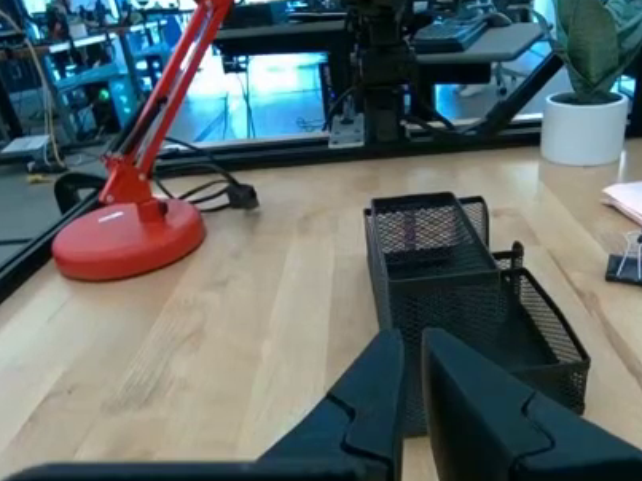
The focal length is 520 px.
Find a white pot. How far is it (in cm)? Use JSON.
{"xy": [582, 128], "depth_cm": 60.6}
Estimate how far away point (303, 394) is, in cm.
32.3
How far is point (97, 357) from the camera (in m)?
0.375
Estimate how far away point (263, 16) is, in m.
1.236
